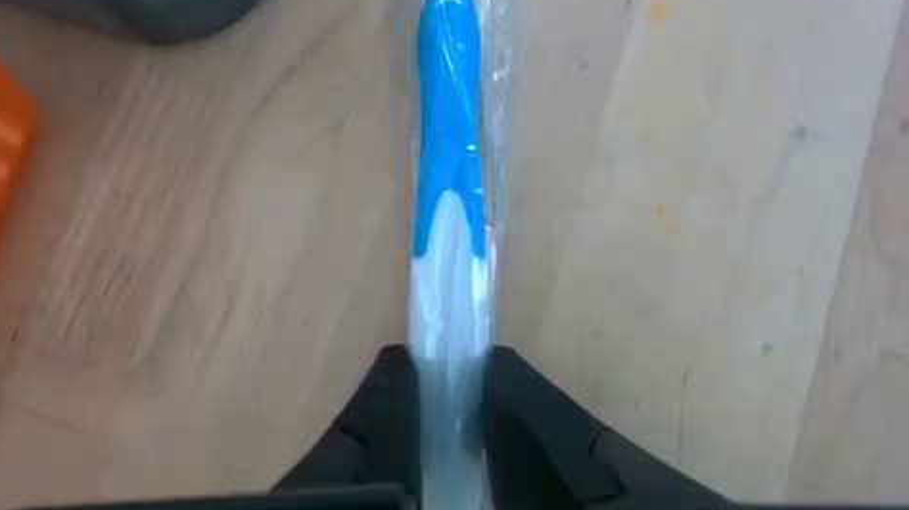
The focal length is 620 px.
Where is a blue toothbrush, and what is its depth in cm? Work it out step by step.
Location: (451, 284)
Opposite edges: (413, 256), (486, 256)
Size in pixels = 486 − 413 = 73 px
Real size ≈ 1.2 cm
Distance = focal length × real size ÷ size in pixels = 620 × 1.2 ÷ 73 = 10.2 cm
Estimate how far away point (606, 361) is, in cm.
10.3
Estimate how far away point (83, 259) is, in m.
0.114
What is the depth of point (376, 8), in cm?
11.4
